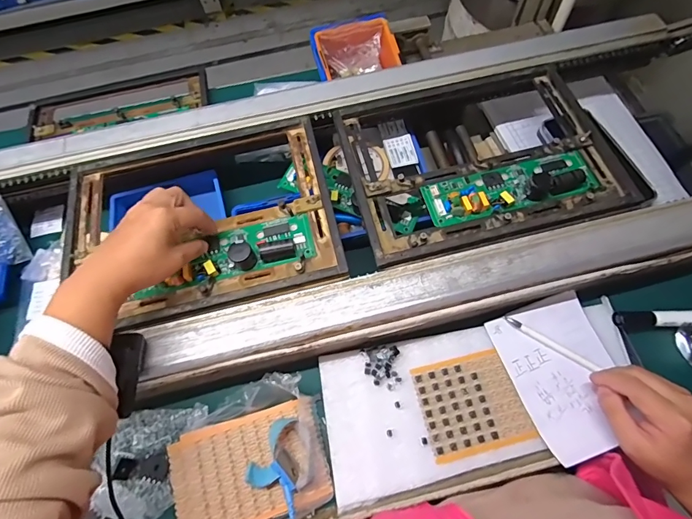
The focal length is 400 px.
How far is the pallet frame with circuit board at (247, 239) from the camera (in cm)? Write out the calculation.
Endpoints: (69, 257), (327, 192)
True size ≈ 29.9 cm
Apparent size = sqrt((327 - 69)^2 + (257 - 192)^2) = 266 px
Distance = focal length * true size / apparent size = 400 * 29.9 / 266 = 45.0 cm
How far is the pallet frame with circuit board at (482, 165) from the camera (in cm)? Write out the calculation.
Endpoints: (358, 206), (614, 145)
True size ≈ 30.8 cm
Apparent size = sqrt((614 - 358)^2 + (206 - 145)^2) = 263 px
Distance = focal length * true size / apparent size = 400 * 30.8 / 263 = 46.8 cm
